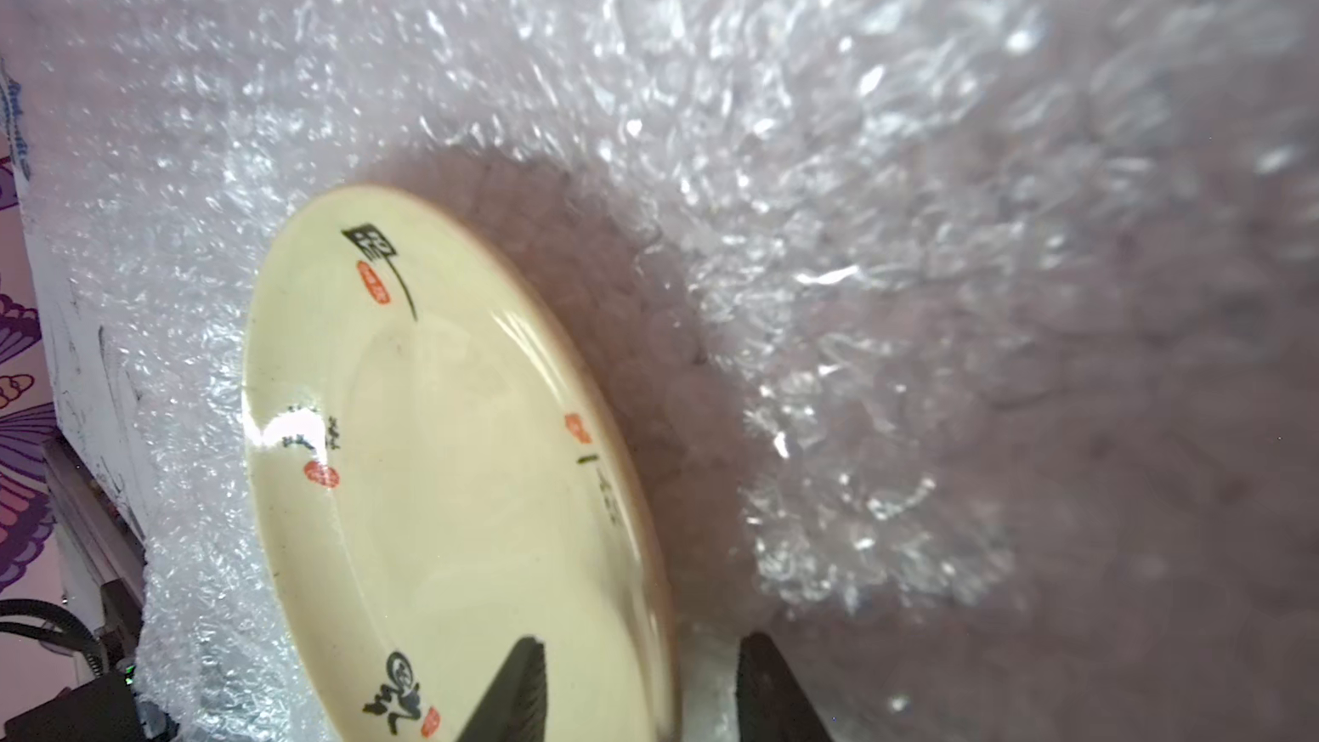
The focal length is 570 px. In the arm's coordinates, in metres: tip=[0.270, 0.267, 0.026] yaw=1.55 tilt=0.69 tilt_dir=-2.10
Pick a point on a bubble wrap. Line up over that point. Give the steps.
Bubble wrap: at (963, 167)
Where the gripper would land: (695, 624)
Gap right in the picture: about 0.039 m
Gap up in the picture: about 0.075 m
Picture right, in the arm's axes = (cos(yaw), sin(yaw)) = (cos(1.55), sin(1.55)) = (0.021, 1.000)
Picture up, in the arm's axes = (-sin(yaw), cos(yaw)) = (-1.000, 0.021)
Move = gap right * picture right + gap up * picture up = 0.039 * (0.021, 1.000) + 0.075 * (-1.000, 0.021) = (-0.074, 0.041) m
Goal = tip + move = (0.270, 0.267) + (-0.074, 0.041) = (0.196, 0.308) m
Length of the move = sqrt((-0.074)^2 + 0.041^2) = 0.085 m
Lined up to begin with (within 0.02 m)? 0.085 >= 0.02, so no
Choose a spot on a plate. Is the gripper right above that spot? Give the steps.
Plate: at (453, 513)
Where the gripper would land: (695, 624)
Gap right in the picture: about -0.063 m
Gap up in the picture: about 0.006 m
Picture right, in the arm's axes = (cos(yaw), sin(yaw)) = (cos(1.55), sin(1.55)) = (0.021, 1.000)
Picture up, in the arm's axes = (-sin(yaw), cos(yaw)) = (-1.000, 0.021)
Move = gap right * picture right + gap up * picture up = -0.063 * (0.021, 1.000) + 0.006 * (-1.000, 0.021) = (-0.007, -0.063) m
Goal = tip + move = (0.270, 0.267) + (-0.007, -0.063) = (0.263, 0.204) m
Length of the move = sqrt((-0.007)^2 + (-0.063)^2) = 0.063 m
Lined up (within 0.02 m)? 0.063 >= 0.02, so no
